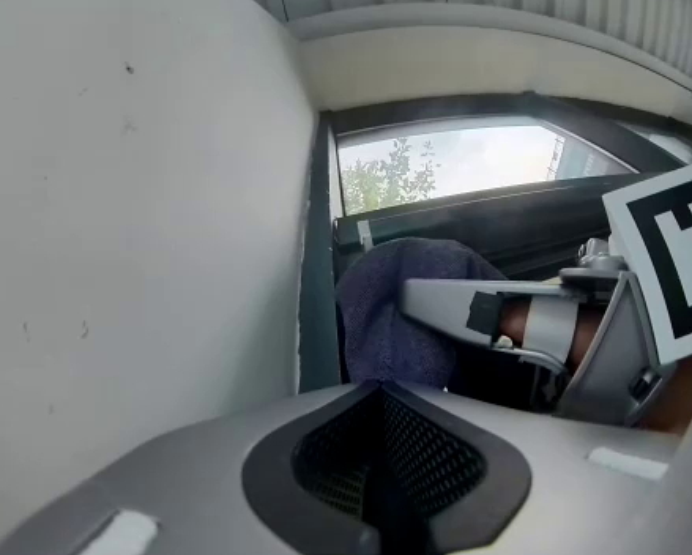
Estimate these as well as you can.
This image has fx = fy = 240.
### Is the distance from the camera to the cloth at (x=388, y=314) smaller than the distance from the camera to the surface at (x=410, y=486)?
no

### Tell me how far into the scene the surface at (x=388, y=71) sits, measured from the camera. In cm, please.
72.6 cm

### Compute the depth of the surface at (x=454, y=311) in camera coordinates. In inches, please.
4.4 in

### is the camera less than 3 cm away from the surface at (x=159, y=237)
no

